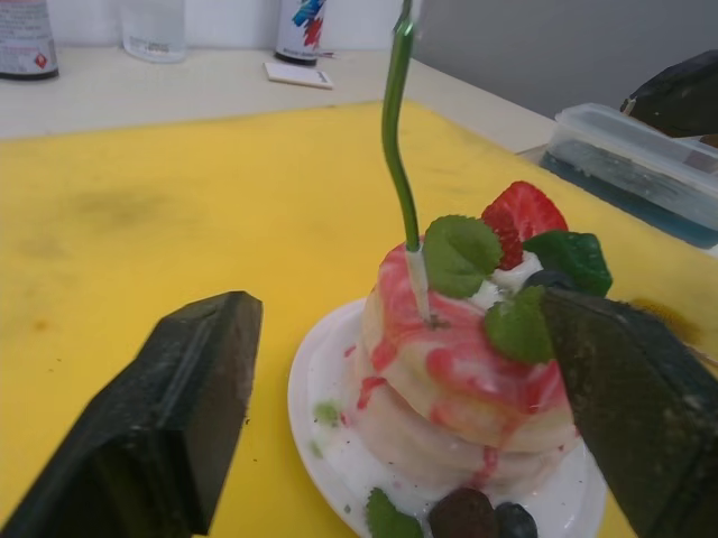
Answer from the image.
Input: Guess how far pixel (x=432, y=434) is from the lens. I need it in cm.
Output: Close to 13.3 cm.
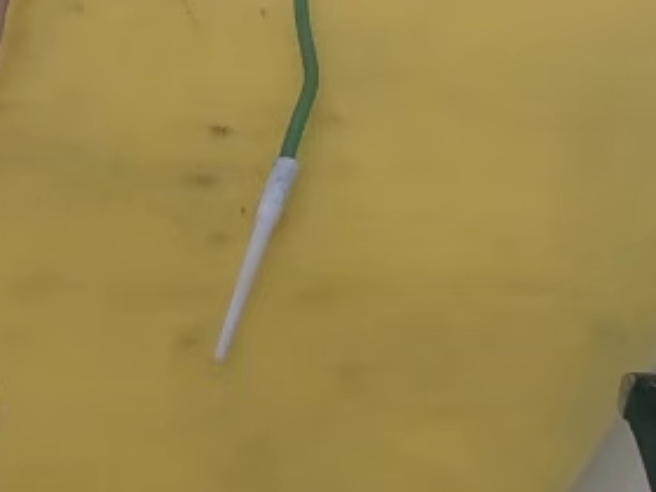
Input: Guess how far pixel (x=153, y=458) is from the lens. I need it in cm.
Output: Close to 16.2 cm.
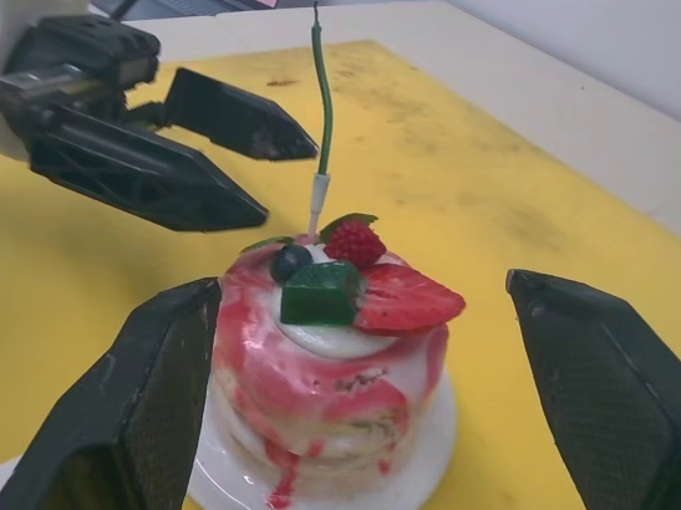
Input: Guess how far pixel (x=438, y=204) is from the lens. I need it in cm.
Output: Close to 33.4 cm.
